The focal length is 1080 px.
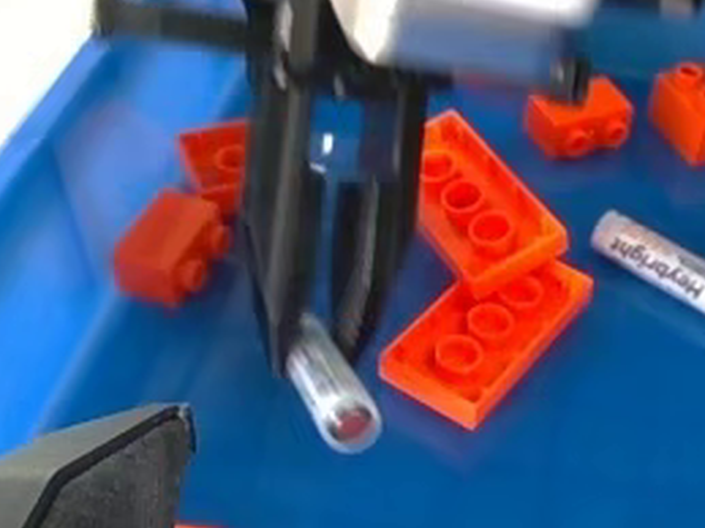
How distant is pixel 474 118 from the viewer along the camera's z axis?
0.356m

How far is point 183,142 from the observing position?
1.065 feet

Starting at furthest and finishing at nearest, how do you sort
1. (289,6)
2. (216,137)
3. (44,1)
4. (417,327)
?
(44,1) > (216,137) > (417,327) > (289,6)

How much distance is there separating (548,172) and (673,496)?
12.3 centimetres

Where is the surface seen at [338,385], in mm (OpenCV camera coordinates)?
(-3, 29, 254)

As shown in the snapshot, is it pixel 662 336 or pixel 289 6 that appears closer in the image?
pixel 289 6

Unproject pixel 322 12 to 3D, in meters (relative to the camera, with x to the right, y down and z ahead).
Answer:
(-0.005, -0.050, 0.220)

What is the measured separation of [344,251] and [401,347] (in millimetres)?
29

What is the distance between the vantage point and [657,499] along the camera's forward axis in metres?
0.251

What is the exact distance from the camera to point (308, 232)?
9.87 inches

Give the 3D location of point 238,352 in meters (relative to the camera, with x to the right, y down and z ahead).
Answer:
(-0.029, 0.023, 0.282)

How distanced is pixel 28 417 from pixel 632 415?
5.89 inches

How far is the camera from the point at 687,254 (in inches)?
11.65

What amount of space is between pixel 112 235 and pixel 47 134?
4.5cm

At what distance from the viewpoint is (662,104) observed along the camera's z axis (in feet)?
1.157

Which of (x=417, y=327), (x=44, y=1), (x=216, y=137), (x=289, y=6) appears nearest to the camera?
(x=289, y=6)

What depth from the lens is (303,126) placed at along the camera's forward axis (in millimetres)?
242

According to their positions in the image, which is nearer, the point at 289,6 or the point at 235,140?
the point at 289,6

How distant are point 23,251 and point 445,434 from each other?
0.356ft

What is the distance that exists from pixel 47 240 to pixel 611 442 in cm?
14.6

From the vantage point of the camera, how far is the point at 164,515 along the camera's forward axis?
95 mm

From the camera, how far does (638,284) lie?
0.303 metres
